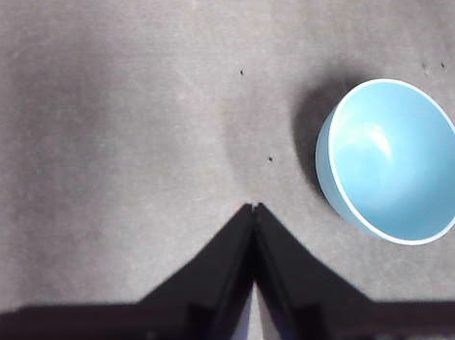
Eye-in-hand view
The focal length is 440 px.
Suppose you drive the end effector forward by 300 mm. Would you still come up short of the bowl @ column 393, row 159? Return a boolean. False
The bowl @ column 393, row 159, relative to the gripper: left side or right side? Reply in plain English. Right, that's it.
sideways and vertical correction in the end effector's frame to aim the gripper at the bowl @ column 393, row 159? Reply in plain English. Move the gripper 116 mm to the right and 82 mm down.
